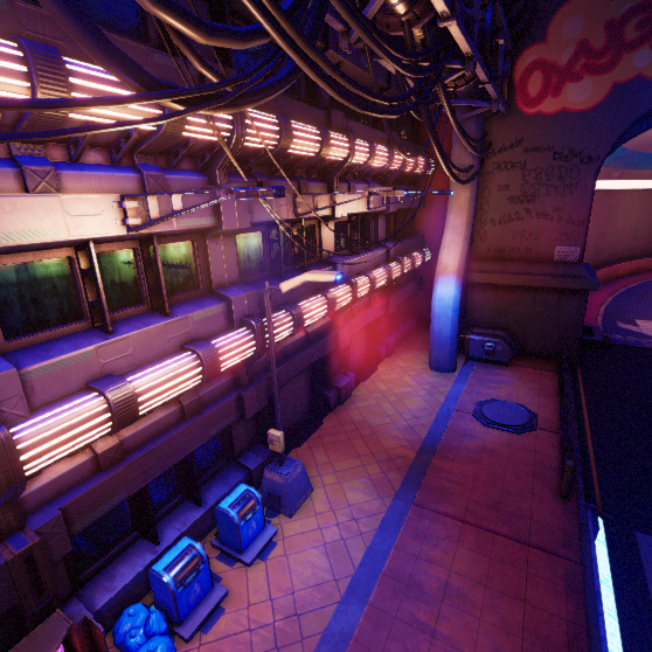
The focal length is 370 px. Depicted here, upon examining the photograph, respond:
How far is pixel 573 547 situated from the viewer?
324 inches

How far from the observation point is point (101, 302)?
20.9 feet

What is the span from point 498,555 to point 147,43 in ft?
40.7

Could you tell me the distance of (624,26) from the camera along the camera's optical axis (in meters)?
13.2

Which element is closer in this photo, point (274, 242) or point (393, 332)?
point (274, 242)

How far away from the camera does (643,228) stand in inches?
1360

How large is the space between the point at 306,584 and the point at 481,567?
3.69m

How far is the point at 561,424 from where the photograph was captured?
12455 mm

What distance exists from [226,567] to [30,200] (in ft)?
25.6

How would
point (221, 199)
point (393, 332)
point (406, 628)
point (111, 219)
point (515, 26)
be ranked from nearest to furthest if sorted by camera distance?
point (221, 199), point (111, 219), point (406, 628), point (515, 26), point (393, 332)

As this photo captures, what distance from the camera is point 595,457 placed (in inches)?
442

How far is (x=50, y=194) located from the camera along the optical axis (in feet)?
17.6

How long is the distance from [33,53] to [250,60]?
6.03m

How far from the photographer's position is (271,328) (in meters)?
8.55

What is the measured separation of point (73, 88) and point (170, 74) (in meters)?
2.27

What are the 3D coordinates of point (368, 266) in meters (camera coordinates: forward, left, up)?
(15.25, -1.77, 2.44)

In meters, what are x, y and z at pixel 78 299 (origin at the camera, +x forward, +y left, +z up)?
(6.52, 4.24, 0.46)

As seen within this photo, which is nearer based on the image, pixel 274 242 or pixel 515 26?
pixel 274 242

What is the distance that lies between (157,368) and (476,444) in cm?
968

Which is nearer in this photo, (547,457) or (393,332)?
(547,457)

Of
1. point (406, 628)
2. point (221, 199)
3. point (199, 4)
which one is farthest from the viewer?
point (199, 4)

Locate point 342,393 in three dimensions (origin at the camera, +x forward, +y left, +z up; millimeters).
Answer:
(14317, -666, -2542)

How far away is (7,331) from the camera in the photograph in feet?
18.9
